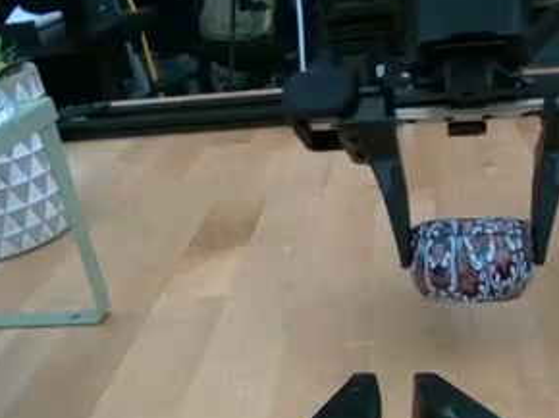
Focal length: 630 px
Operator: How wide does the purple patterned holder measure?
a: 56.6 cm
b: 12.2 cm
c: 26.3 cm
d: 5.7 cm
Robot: d
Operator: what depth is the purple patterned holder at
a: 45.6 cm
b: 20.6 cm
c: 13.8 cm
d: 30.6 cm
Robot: d
